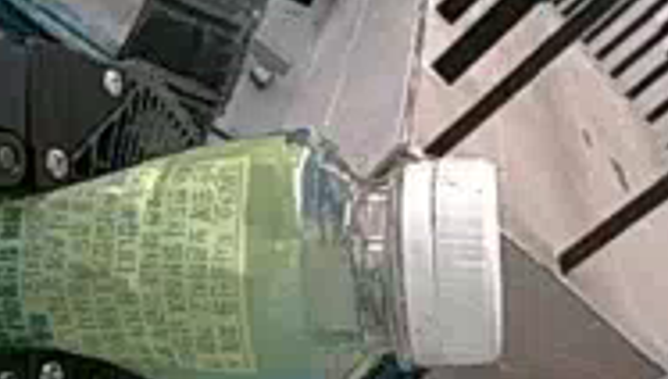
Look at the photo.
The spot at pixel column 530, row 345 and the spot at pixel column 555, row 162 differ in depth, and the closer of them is the spot at pixel column 530, row 345.
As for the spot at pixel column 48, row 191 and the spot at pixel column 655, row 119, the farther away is the spot at pixel column 655, row 119.
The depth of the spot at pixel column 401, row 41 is 136 cm.
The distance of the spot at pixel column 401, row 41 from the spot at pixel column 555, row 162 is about 38 cm.
